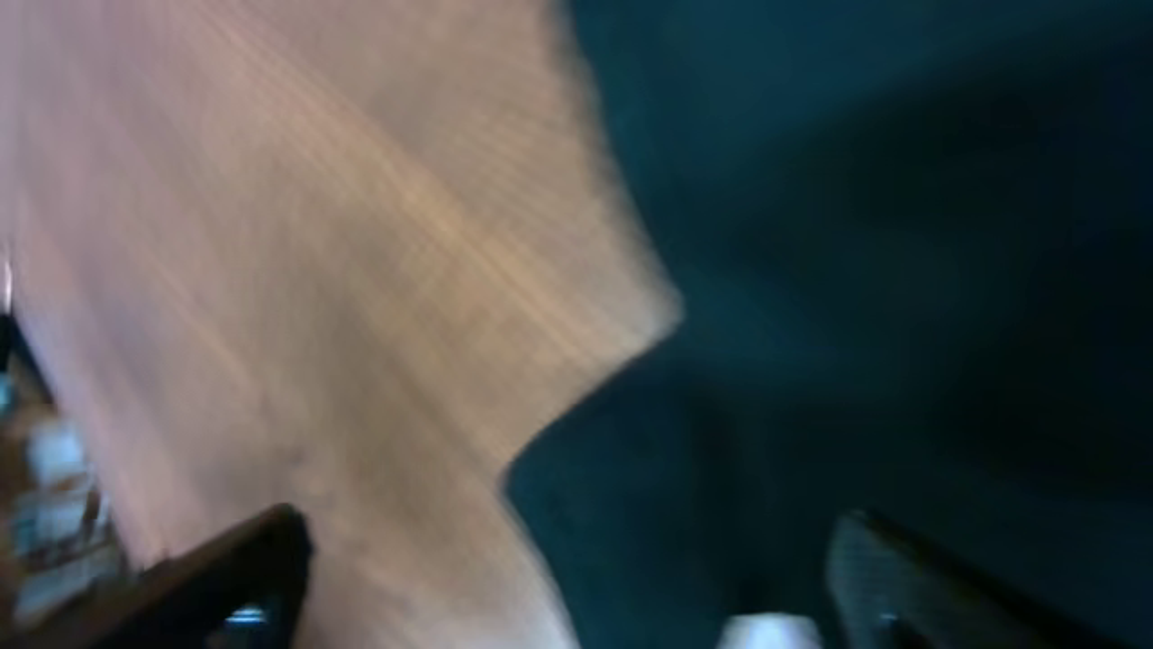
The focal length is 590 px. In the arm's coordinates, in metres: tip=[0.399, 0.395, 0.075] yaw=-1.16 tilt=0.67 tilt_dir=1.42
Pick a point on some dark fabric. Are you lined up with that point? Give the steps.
Dark fabric: pixel (883, 154)
Going straight down, the gripper lands at: (719, 436)
Gap right in the image ≈ 0.036 m
Gap up in the image ≈ 0.067 m
Image right, in the arm's axes = (cos(yaw), sin(yaw)) = (cos(-1.16), sin(-1.16)) = (0.399, -0.917)
Image up, in the arm's axes = (-sin(yaw), cos(yaw)) = (0.917, 0.399)
Move = gap right × image right + gap up × image up = 0.036 × (0.399, -0.917) + 0.067 × (0.917, 0.399) = (0.076, -0.006) m
Goal = tip + move = (0.399, 0.395) + (0.076, -0.006) = (0.475, 0.389) m
Distance to move = √(0.076² + (-0.006)²) = 0.076 m
Lined up (within 0.02 m)? 0.076 ≥ 0.02, so no
